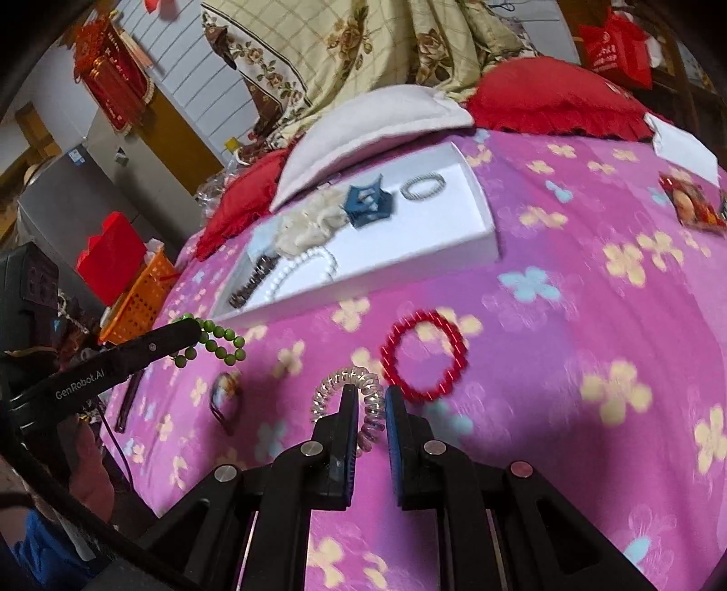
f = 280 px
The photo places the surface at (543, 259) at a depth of 178 mm.
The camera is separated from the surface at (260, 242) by 370 mm.
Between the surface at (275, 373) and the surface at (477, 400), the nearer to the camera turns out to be the surface at (477, 400).
